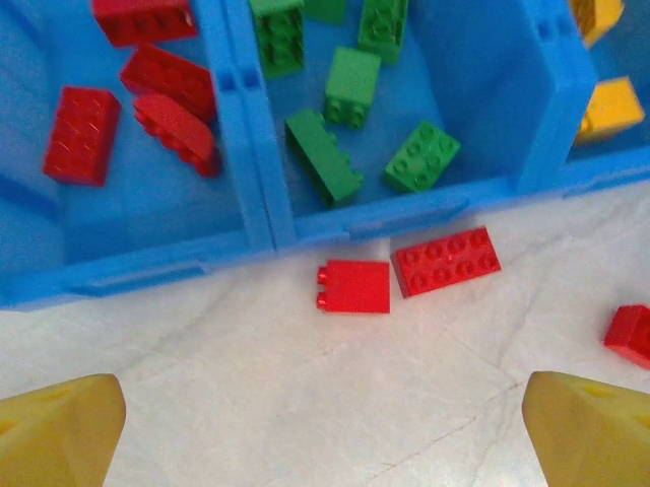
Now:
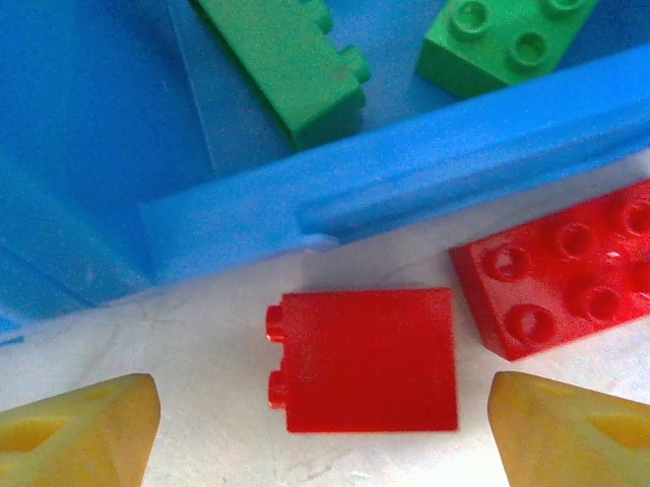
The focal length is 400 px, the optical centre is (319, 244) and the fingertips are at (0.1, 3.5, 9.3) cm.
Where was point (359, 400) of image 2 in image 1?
[353, 301]
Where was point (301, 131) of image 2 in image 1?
[338, 200]
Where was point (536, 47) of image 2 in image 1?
[424, 178]
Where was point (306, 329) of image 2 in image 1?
[335, 274]
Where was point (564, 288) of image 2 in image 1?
[431, 269]
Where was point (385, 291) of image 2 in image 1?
[366, 261]
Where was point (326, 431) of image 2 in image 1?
[340, 312]
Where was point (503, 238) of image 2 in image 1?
[411, 249]
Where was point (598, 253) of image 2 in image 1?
[445, 257]
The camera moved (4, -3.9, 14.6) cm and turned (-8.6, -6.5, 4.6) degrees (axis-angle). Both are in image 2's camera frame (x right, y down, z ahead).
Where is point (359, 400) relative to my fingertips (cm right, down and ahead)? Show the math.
Match in image 1: (353, 301)
Lens distortion: small
Without the rotation = (353, 301) rotated by (8.6, 6.5, -4.6) degrees = (401, 236)
Shift in y = 236 - 400 = -164 px
Pixels from centre = 236 - 244 = -8 px
Depth = (focal length * move down - pixels from centre * move ahead) / shift = (400 * (-3.9) - (-8) * 14.6) / (-164) = (-1560 - (-116.8)) / (-164) = -1443.2 / (-164) = 8.8 cm
Right of the camera = (x - centre x) * depth / focal length = (359 - 319) * 8.8 / 400 = 0.9 cm
Down from the camera = (y - centre y) * depth / focal length = (400 - 244) * 8.8 / 400 = 3.4 cm
From the fingertips = (right, down, depth) - fingertips = (0.9, 3.4, 8.8) - (0.1, 3.5, 9.3) = (0.8, -0.1, -0.5) cm
Would the fingertips close on that exact spot? yes
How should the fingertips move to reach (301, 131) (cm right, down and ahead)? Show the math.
Match in image 1: (338, 200)
Lens distortion: small
Without the rotation = (338, 200) rotated by (8.6, 6.5, -4.6) degrees = (379, 134)
Shift in x = 379 - 301 = 78 px
Pixels from centre = 379 - 319 = 60 px
Depth = (focal length * move right - pixels from centre * move ahead) / shift = (400 * 4 - 60 * 14.6) / 78 = (1600 - 876) / 78 = 724 / 78 = 9.3 cm
Right of the camera = (x - centre x) * depth / focal length = (301 - 319) * 9.3 / 400 = -0.4 cm
Down from the camera = (y - centre y) * depth / focal length = (131 - 244) * 9.3 / 400 = -2.6 cm
From the fingertips = (right, down, depth) - fingertips = (-0.4, -2.6, 9.3) - (0.1, 3.5, 9.3) = (-0.5, -6.1, 0.0) cm
Would the fingertips close on that exact spot? no
